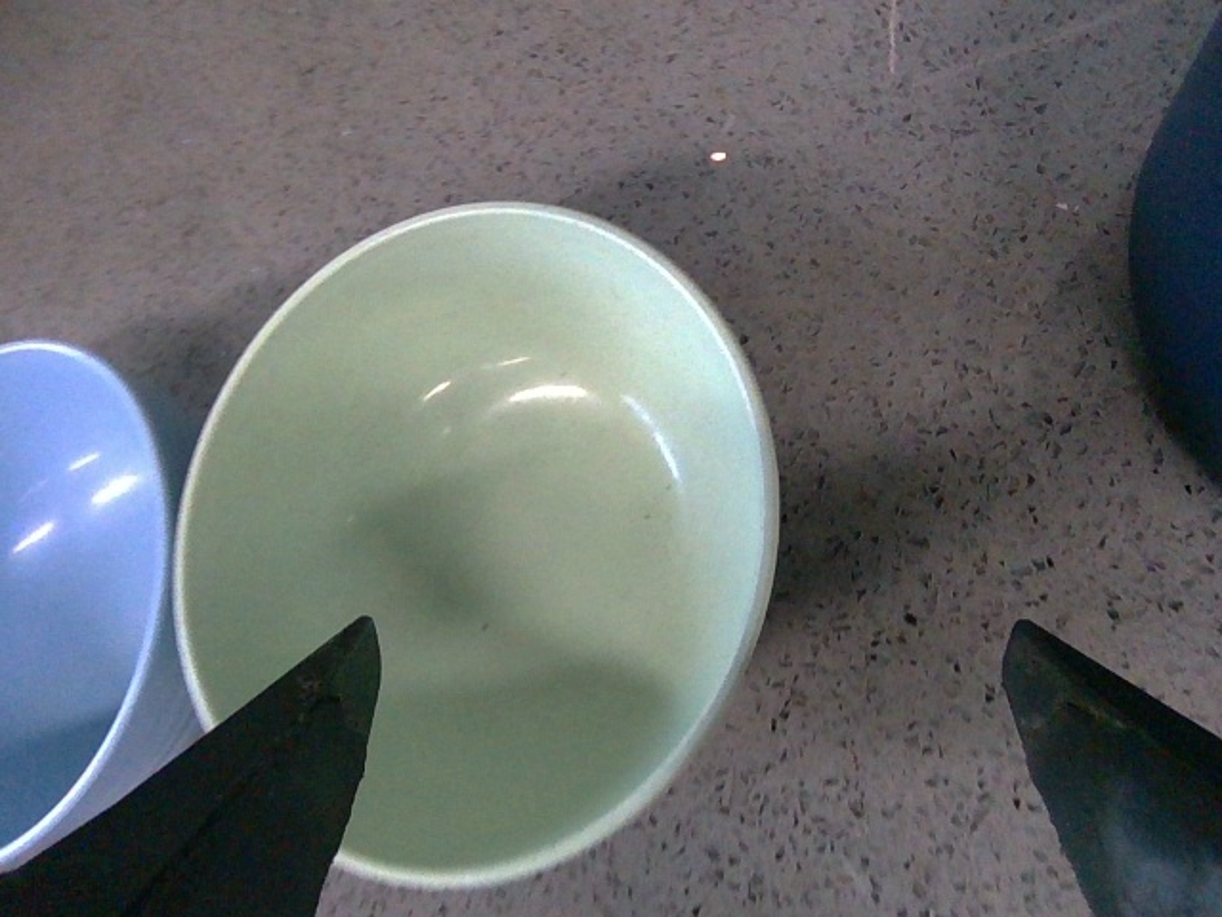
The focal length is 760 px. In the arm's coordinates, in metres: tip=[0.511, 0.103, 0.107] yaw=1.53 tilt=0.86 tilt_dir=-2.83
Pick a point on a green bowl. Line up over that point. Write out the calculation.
Green bowl: at (478, 535)
Going straight down, the gripper lands at: (765, 654)
Error right in the image: about -0.070 m
Error up in the image: about 0.029 m
Image right, in the arm's axes = (cos(yaw), sin(yaw)) = (cos(1.53), sin(1.53)) = (0.041, 0.999)
Image up, in the arm's axes = (-sin(yaw), cos(yaw)) = (-0.999, 0.041)
Move = error right * image right + error up * image up = -0.070 * (0.041, 0.999) + 0.029 * (-0.999, 0.041) = (-0.032, -0.069) m
Goal = tip + move = (0.511, 0.103) + (-0.032, -0.069) = (0.479, 0.034) m
Distance to move = sqrt((-0.032)^2 + (-0.069)^2) = 0.076 m
Already lined up (within 0.02 m)? 0.076 >= 0.02, so no
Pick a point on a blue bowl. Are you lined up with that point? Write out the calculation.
Blue bowl: at (67, 575)
Going straight down, the gripper lands at: (765, 654)
Error right in the image: about -0.210 m
Error up in the image: about 0.021 m
Image right, in the arm's axes = (cos(yaw), sin(yaw)) = (cos(1.53), sin(1.53)) = (0.041, 0.999)
Image up, in the arm's axes = (-sin(yaw), cos(yaw)) = (-0.999, 0.041)
Move = error right * image right + error up * image up = -0.210 * (0.041, 0.999) + 0.021 * (-0.999, 0.041) = (-0.030, -0.209) m
Goal = tip + move = (0.511, 0.103) + (-0.030, -0.209) = (0.481, -0.106) m
Distance to move = sqrt((-0.030)^2 + (-0.209)^2) = 0.211 m
Lined up (within 0.02 m)? 0.211 >= 0.02, so no
